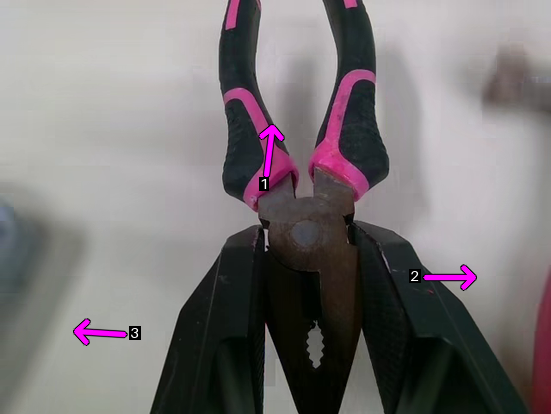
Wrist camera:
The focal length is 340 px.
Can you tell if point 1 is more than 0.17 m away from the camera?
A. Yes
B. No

B

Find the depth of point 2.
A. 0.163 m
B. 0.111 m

B

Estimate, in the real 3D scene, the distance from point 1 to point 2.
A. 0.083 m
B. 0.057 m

A

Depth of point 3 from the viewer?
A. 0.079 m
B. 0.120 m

B

